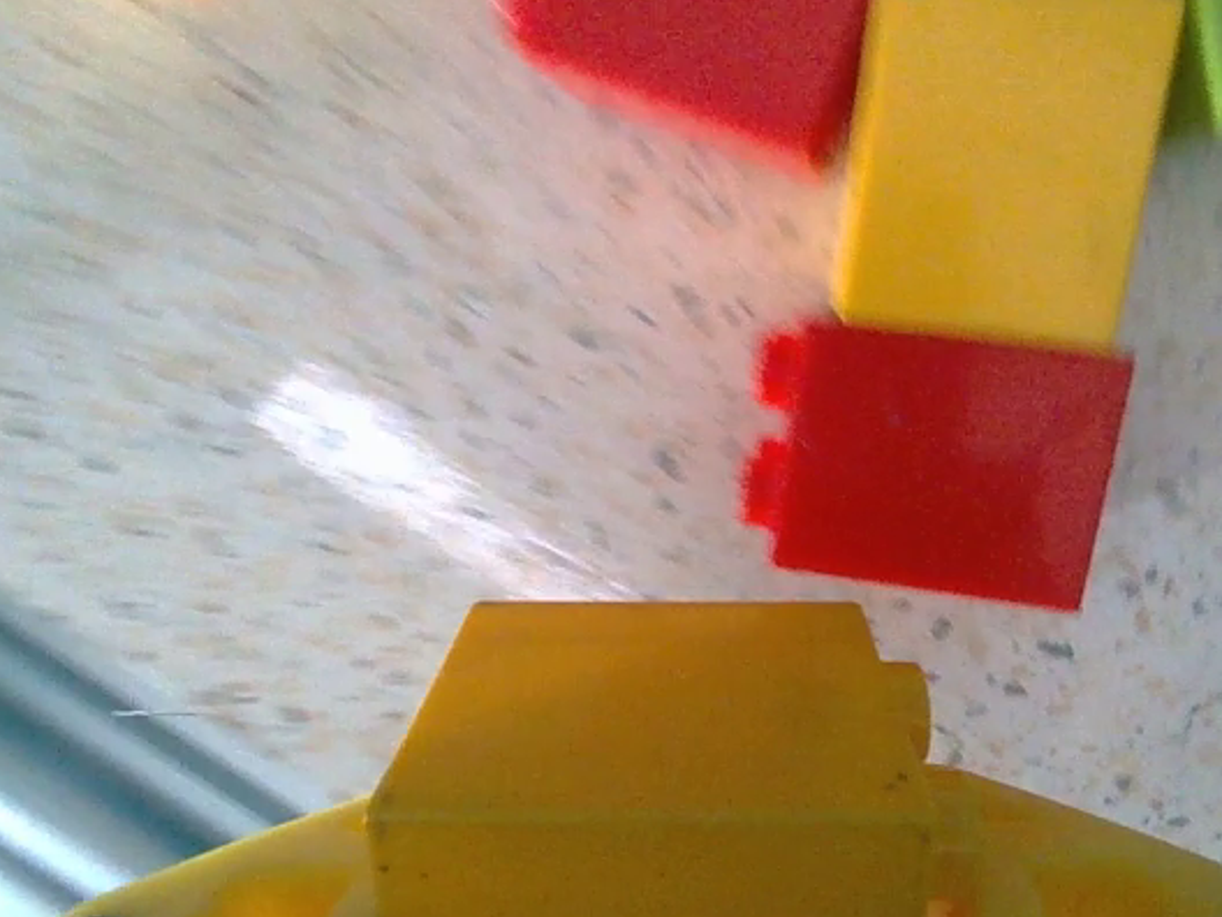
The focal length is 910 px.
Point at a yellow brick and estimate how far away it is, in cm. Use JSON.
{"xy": [1014, 75], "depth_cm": 9.7}
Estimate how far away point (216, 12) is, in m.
0.144
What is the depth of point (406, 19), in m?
0.139
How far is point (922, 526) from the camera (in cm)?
10.9
